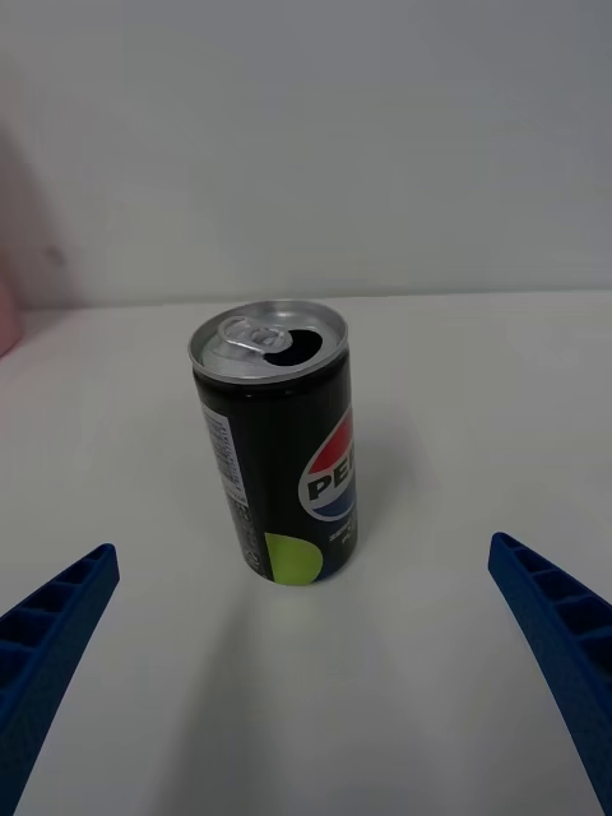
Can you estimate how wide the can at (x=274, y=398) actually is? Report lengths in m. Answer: Roughly 0.048 metres.
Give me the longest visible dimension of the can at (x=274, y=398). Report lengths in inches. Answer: My estimate is 4.4 inches.
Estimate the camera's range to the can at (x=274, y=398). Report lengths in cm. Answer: Estimated at 14.8 centimetres.
